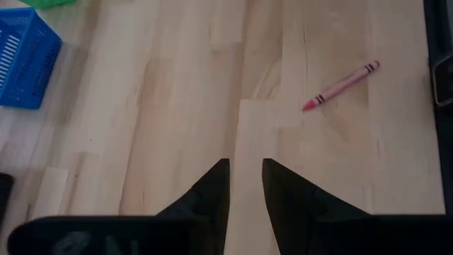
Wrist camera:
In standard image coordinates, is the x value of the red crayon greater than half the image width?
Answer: Yes.
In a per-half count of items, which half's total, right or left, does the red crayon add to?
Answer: Right.
